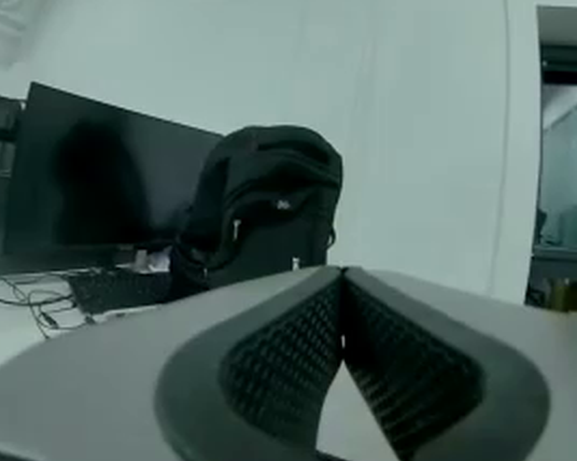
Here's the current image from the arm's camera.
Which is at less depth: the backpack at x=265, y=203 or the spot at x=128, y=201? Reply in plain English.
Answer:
Looks like the backpack at x=265, y=203.
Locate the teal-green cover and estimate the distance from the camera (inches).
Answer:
I don't see the teal-green cover anywhere in the frame.
